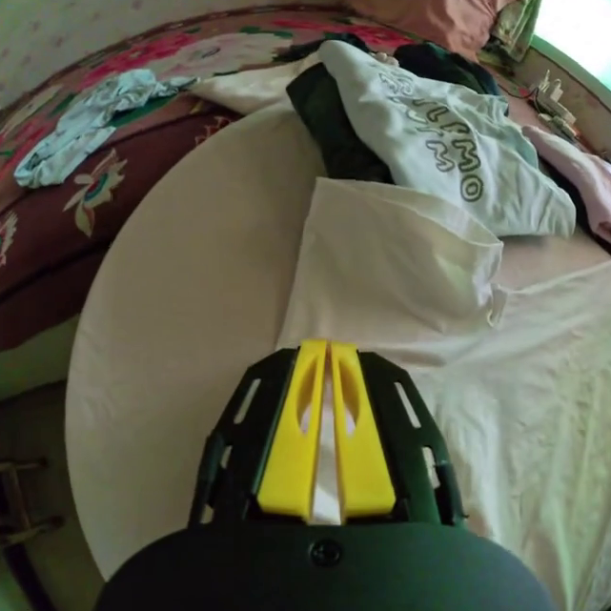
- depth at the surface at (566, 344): 19.0 cm
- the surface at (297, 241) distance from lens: 21.0 cm
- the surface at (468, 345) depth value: 18.7 cm
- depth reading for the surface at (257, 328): 18.1 cm
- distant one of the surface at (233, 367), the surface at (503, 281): the surface at (503, 281)
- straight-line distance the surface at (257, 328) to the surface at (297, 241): 7.6 cm
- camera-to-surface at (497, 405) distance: 16.5 cm
